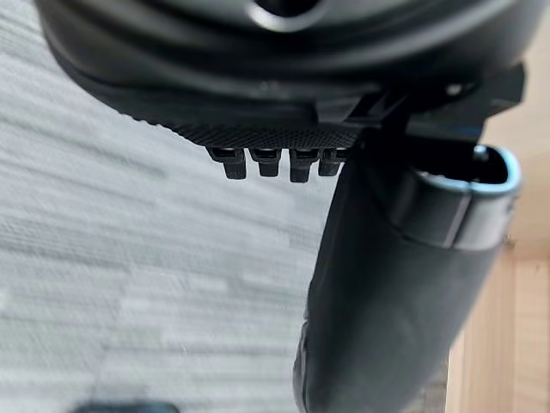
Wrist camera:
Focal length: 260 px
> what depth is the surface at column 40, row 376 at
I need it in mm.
Approximately 400 millimeters
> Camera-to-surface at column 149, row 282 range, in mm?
Approximately 492 millimeters
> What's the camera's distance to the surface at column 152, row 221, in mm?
Approximately 504 millimeters
